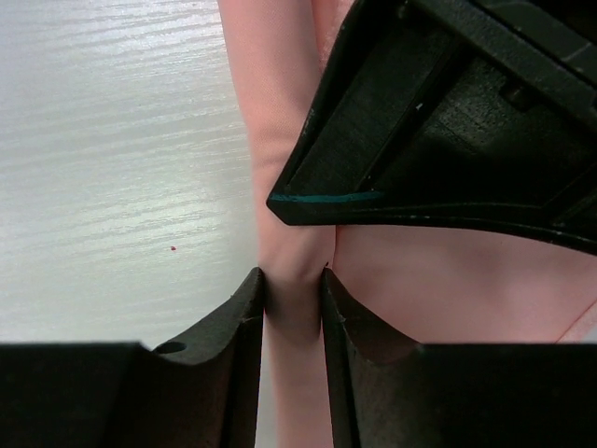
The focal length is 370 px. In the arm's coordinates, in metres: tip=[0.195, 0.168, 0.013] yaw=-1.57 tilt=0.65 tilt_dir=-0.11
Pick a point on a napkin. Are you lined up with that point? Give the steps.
Napkin: pixel (291, 234)
Where the gripper would land if lowered straight down: (292, 275)
Offset right in the picture ≈ -0.001 m
Offset up in the picture ≈ 0.020 m
Picture right, in the arm's axes = (cos(yaw), sin(yaw)) = (cos(-1.57), sin(-1.57)) = (0.001, -1.000)
Picture up, in the arm's axes = (-sin(yaw), cos(yaw)) = (1.000, 0.001)
Move = offset right × picture right + offset up × picture up = -0.001 × (0.001, -1.000) + 0.020 × (1.000, 0.001) = (0.020, 0.001) m
Goal = tip + move = (0.195, 0.168) + (0.020, 0.001) = (0.215, 0.169) m
Length of the move = √(0.020² + 0.001²) = 0.02002 m
Lined up (within 0.02 m)? 0.02002 ≥ 0.02, so no
